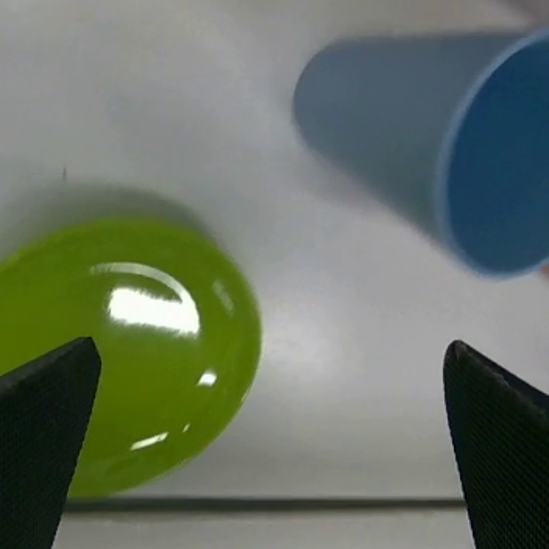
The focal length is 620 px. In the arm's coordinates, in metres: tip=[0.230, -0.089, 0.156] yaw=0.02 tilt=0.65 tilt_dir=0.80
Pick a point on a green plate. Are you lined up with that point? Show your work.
Green plate: at (164, 306)
Spot straight below the gripper: (117, 187)
Offset right in the image ≈ 0.015 m
Offset up in the image ≈ -0.061 m
Image right, in the arm's axes = (cos(yaw), sin(yaw)) = (cos(0.02), sin(0.02)) = (1.000, 0.020)
Image up, in the arm's axes = (-sin(yaw), cos(yaw)) = (-0.020, 1.000)
Move = offset right × image right + offset up × image up = 0.015 × (1.000, 0.020) + (-0.061) × (-0.020, 1.000) = (0.016, -0.061) m
New position = tip + move = (0.230, -0.089) + (0.016, -0.061) = (0.246, -0.150) m
Distance to move = √(0.016² + (-0.061)²) = 0.063 m
Lined up (within 0.02 m)? 0.063 ≥ 0.02, so no
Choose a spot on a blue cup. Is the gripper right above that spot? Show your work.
Blue cup: at (487, 134)
Spot straight below the gripper: (117, 187)
Offset right in the image ≈ 0.146 m
Offset up in the image ≈ 0.022 m
Image right, in the arm's axes = (cos(yaw), sin(yaw)) = (cos(0.02), sin(0.02)) = (1.000, 0.020)
Image up, in the arm's axes = (-sin(yaw), cos(yaw)) = (-0.020, 1.000)
Move = offset right × image right + offset up × image up = 0.146 × (1.000, 0.020) + 0.022 × (-0.020, 1.000) = (0.146, 0.025) m
New position = tip + move = (0.230, -0.089) + (0.146, 0.025) = (0.376, -0.064) m
Distance to move = √(0.146² + 0.025²) = 0.148 m
Lined up (within 0.02 m)? 0.148 ≥ 0.02, so no
